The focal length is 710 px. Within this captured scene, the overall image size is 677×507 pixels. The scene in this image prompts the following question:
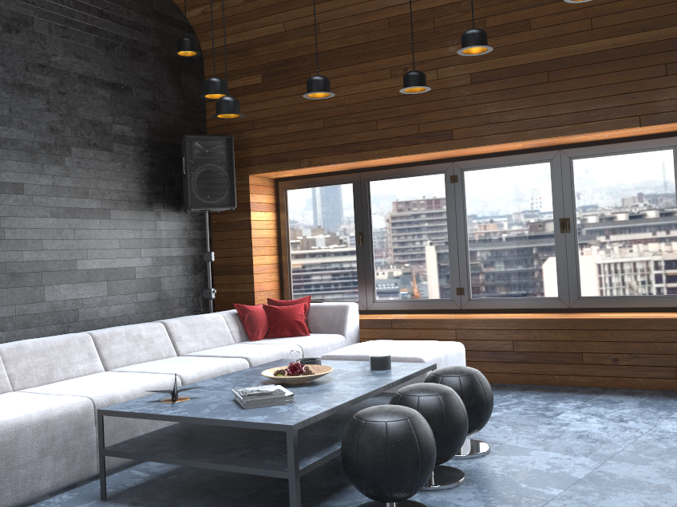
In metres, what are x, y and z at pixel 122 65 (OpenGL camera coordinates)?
(-1.92, 1.67, -6.27)

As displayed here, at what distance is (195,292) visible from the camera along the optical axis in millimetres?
6992

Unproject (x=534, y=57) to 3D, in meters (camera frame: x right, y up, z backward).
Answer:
(1.57, 1.57, -5.60)

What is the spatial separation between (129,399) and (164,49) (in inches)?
156

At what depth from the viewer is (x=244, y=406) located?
327 centimetres

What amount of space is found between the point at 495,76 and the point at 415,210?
4.88ft

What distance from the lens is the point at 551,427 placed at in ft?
14.2

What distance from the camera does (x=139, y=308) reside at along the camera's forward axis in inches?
249

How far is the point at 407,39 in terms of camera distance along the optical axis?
20.1ft

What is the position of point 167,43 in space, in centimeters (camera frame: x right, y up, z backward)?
(-165, 203, -678)

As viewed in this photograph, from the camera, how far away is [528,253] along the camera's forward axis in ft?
20.1

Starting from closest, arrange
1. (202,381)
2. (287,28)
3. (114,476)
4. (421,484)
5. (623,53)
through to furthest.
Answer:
(421,484) → (114,476) → (202,381) → (623,53) → (287,28)

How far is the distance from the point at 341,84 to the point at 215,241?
6.74 ft

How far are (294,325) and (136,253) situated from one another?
1.57 meters

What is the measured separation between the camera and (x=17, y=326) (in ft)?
17.2

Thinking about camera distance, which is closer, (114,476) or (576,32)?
(114,476)

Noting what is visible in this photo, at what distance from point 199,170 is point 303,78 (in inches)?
51.7

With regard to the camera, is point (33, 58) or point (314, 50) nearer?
point (33, 58)

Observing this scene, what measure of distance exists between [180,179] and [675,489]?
5.10 meters

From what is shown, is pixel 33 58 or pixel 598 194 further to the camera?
pixel 598 194

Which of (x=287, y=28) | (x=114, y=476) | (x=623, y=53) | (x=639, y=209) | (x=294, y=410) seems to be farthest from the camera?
(x=287, y=28)

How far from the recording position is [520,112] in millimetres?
5664

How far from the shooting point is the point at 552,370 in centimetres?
560
